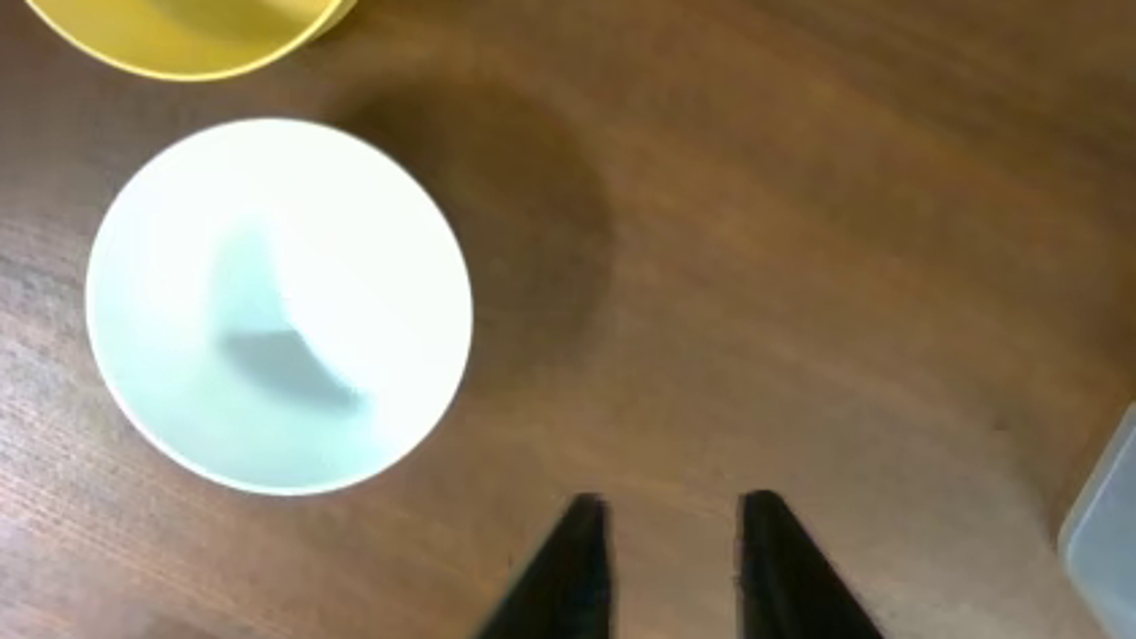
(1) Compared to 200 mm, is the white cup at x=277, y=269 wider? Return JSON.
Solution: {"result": false}
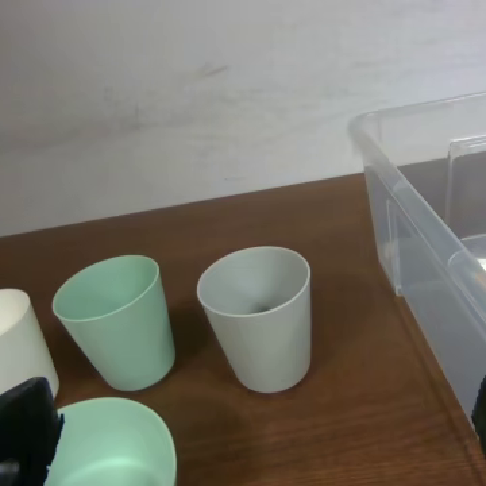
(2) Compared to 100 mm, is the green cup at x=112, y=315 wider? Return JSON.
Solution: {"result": false}
